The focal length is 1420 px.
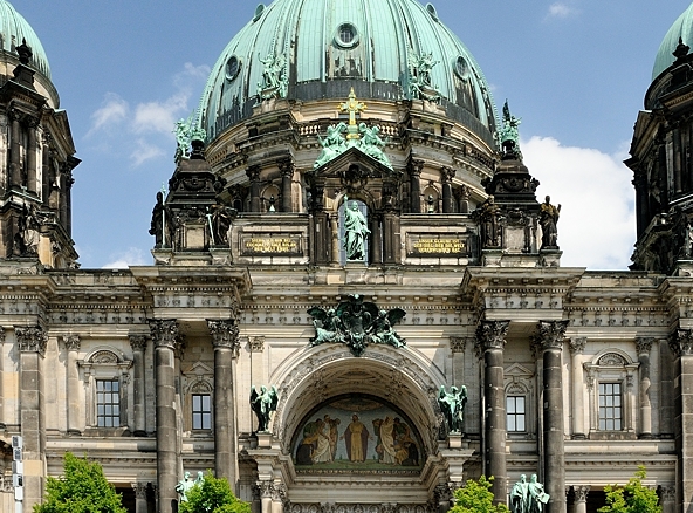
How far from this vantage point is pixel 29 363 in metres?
63.2

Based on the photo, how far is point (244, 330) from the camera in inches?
2578

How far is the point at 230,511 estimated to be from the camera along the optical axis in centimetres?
5451

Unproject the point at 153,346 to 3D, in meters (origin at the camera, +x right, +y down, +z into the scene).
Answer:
(-8.67, 4.03, 63.91)

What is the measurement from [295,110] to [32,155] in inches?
681

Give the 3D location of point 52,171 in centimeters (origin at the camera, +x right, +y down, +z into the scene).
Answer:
(-1463, -422, 7069)

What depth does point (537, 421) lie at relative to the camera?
213 ft

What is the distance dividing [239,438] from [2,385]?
10766 millimetres

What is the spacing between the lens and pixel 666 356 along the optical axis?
215 ft

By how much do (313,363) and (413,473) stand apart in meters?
10.4

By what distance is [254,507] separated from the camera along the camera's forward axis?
64.2m

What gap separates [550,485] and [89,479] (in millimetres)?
20437

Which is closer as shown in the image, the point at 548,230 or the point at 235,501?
the point at 235,501

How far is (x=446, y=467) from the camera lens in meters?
64.7

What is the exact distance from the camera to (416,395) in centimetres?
6686

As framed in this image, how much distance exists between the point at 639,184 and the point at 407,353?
17.9 m

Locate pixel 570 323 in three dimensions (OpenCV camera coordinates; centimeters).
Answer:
(1036, 311, 6554)

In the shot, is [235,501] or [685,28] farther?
[685,28]

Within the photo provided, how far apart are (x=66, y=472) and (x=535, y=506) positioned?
20.1 meters

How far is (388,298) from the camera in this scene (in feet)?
215
